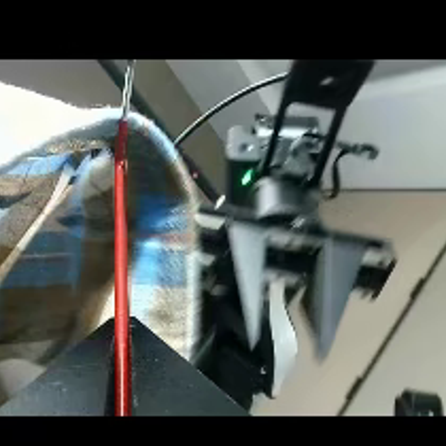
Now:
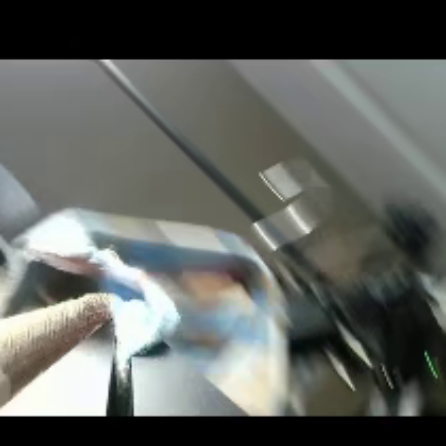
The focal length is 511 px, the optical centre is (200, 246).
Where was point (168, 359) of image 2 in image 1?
on the gripper
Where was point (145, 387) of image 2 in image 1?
on the gripper
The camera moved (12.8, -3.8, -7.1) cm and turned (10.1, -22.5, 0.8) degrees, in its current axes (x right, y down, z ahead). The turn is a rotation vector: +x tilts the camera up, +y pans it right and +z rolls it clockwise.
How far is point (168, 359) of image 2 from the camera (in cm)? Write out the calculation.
In image 1: it moves with the camera, so can't triangulate
Estimated depth ≈ 12.6 cm
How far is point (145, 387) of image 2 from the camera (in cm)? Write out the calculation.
In image 1: it moves with the camera, so can't triangulate
Estimated depth ≈ 11.3 cm
